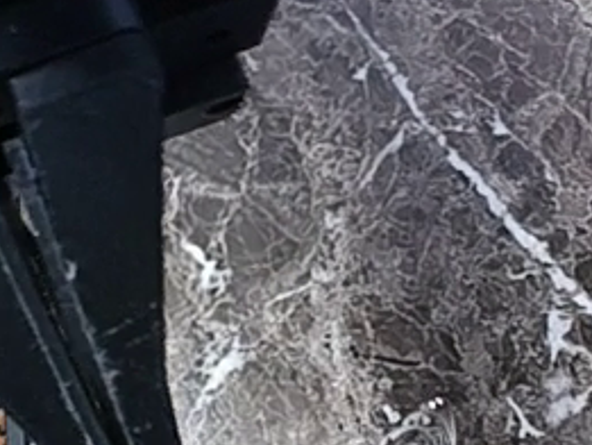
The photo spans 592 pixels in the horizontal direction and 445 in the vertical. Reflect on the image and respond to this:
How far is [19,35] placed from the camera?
93 millimetres

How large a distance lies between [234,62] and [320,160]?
0.607ft

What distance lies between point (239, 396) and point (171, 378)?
2.9 centimetres

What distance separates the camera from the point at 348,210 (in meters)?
0.31

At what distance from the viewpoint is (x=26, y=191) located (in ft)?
0.31

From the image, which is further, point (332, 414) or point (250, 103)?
point (250, 103)

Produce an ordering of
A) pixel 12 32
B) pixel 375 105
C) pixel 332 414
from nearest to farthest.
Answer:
pixel 12 32
pixel 332 414
pixel 375 105

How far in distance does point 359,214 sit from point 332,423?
0.09 m

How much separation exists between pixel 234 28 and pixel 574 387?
0.18m

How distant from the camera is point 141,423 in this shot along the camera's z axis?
10.5 centimetres

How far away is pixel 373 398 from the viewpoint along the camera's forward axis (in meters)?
0.27

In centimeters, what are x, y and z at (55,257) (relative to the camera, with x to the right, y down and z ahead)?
(-3.1, 0.5, 9.7)

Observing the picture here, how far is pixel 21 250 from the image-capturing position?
0.313 feet

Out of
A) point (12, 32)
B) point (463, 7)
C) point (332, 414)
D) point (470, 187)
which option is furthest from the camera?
point (463, 7)

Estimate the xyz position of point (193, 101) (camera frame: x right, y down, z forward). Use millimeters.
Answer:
(-19, -23, 146)

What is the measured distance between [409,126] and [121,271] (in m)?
0.25

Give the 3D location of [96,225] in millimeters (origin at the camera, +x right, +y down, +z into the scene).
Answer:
(-26, 0, 98)

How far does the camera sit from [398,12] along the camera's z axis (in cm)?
37.3

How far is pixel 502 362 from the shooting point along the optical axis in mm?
264

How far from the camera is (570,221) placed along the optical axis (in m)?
0.29

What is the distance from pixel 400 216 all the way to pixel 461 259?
0.03 metres

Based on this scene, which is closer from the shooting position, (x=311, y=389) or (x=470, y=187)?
(x=311, y=389)

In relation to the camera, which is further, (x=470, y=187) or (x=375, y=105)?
(x=375, y=105)
